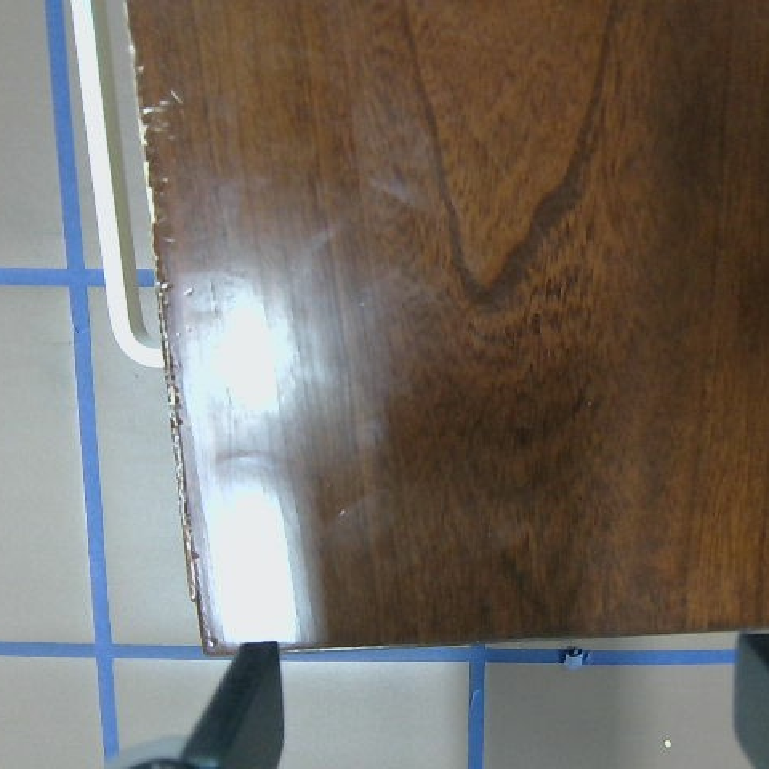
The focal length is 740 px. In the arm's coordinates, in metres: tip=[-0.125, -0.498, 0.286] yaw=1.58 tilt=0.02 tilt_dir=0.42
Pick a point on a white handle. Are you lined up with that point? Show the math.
White handle: at (132, 335)
Where the gripper would land: (482, 532)
Offset right in the image ≈ -0.129 m
Offset up in the image ≈ 0.063 m
Image right, in the arm's axes = (cos(yaw), sin(yaw)) = (cos(1.58), sin(1.58)) = (-0.009, 1.000)
Image up, in the arm's axes = (-sin(yaw), cos(yaw)) = (-1.000, -0.009)
Move = offset right * image right + offset up * image up = -0.129 * (-0.009, 1.000) + 0.063 * (-1.000, -0.009) = (-0.062, -0.130) m
Target = tip + move = (-0.125, -0.498) + (-0.062, -0.130) = (-0.187, -0.628) m
Distance to move = sqrt((-0.062)^2 + (-0.130)^2) = 0.144 m
Lined up (within 0.02 m)? 0.144 >= 0.02, so no
